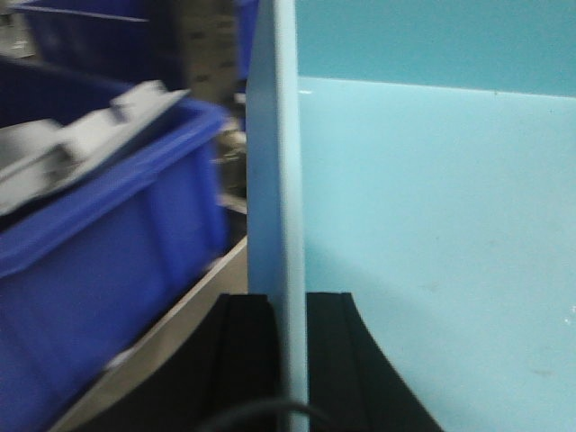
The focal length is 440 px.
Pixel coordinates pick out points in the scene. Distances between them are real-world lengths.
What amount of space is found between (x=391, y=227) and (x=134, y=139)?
25.0 cm

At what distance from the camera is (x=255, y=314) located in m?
0.096

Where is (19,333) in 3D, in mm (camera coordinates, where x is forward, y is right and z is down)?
(298, -172, 91)

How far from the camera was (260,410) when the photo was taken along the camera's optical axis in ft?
0.232

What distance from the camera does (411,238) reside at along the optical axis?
19.4cm

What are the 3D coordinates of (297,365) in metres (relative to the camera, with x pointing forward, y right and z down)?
(0.078, 0.003, 0.030)

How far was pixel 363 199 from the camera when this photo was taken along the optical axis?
0.201 meters

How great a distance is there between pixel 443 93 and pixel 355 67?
50 mm

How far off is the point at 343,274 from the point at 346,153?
0.060 m

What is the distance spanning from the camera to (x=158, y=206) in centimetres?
37.5

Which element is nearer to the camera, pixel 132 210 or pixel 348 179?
pixel 348 179

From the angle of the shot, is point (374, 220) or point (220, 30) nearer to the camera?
point (374, 220)

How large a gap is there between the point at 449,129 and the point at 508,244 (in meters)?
0.062

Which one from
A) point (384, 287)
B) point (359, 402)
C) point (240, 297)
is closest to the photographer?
point (359, 402)

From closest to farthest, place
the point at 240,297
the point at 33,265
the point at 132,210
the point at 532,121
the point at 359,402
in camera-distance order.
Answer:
the point at 359,402
the point at 240,297
the point at 532,121
the point at 33,265
the point at 132,210

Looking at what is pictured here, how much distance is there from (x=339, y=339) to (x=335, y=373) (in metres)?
0.010

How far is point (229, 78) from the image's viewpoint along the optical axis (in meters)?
0.595

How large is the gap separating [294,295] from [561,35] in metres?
0.217

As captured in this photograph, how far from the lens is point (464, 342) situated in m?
0.175

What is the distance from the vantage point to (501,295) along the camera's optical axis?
190 millimetres

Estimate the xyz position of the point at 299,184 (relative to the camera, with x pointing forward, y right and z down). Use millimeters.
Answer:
(108, 5, -3)

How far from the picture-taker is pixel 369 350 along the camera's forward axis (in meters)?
0.083

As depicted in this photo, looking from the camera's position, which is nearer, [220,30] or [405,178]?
[405,178]
